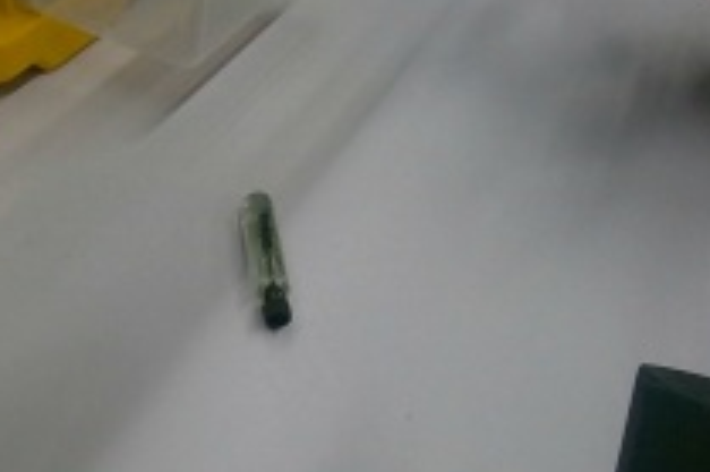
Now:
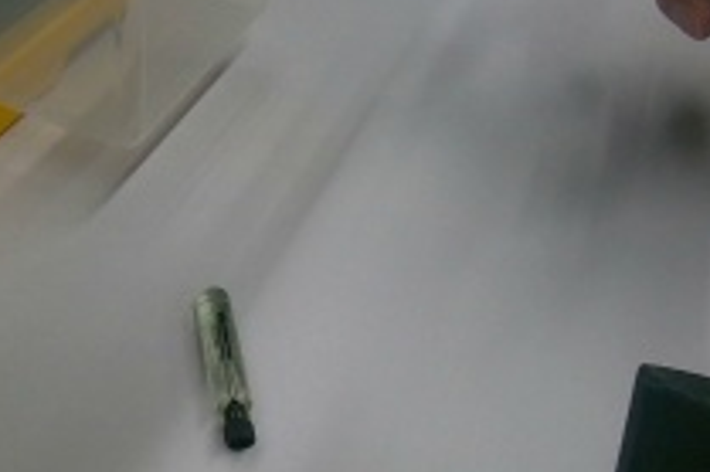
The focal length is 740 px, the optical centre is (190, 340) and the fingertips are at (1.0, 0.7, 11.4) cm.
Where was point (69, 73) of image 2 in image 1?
[131, 13]
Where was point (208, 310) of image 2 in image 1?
[253, 211]
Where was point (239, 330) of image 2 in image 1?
[280, 229]
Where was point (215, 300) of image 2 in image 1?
[259, 203]
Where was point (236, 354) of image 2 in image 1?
[276, 247]
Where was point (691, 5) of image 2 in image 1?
out of view
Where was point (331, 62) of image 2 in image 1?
[376, 16]
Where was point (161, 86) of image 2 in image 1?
[220, 22]
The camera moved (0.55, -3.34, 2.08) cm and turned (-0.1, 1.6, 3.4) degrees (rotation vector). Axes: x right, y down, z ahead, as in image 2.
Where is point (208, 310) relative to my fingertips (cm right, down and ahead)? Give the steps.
Match in image 1: (253, 211)
Lens distortion: small
Without the rotation = (253, 211) rotated by (0.1, -1.6, -3.4) degrees = (224, 207)
Parallax in y = 207 − 310 = -103 px
Pixels from centre = 207 − 340 = -133 px
Depth = (focal length × move down − pixels from centre × move ahead) / parallax = (740 × (-3.34) − (-133) × 2.08) / (-103) = (-2471.6 − (-276.64)) / (-103) = -2194.96 / (-103) = 21.3 cm
Right of the camera = (x − centre x) × depth / focal length = (208 − 190) × 21.3 / 740 = 0.5 cm
Down from the camera = (y − centre y) × depth / focal length = (310 − 340) × 21.3 / 740 = -0.9 cm
Offset = (right, down, depth) − fingertips = (0.5, -0.9, 21.3) − (1.0, 0.7, 11.4) = (-0.5, -1.6, 9.9) cm
Between the fingers? no
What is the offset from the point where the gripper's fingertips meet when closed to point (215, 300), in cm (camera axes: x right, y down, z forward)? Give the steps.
Match in image 1: (259, 203)
Lens distortion: small
Without the rotation = (259, 203) rotated by (0.1, -1.6, -3.4) degrees = (230, 199)
Parallax in y = 199 − 300 = -101 px
Pixels from centre = 199 − 340 = -141 px
Depth = (focal length × move down − pixels from centre × move ahead) / parallax = (740 × (-3.34) − (-141) × 2.08) / (-101) = (-2471.6 − (-293.28)) / (-101) = -2178.32 / (-101) = 21.6 cm
Right of the camera = (x − centre x) × depth / focal length = (215 − 190) × 21.6 / 740 = 0.7 cm
Down from the camera = (y − centre y) × depth / focal length = (300 − 340) × 21.6 / 740 = -1.2 cm
Offset = (right, down, depth) − fingertips = (0.7, -1.2, 21.6) − (1.0, 0.7, 11.4) = (-0.3, -1.9, 10.2) cm
Between the fingers? no
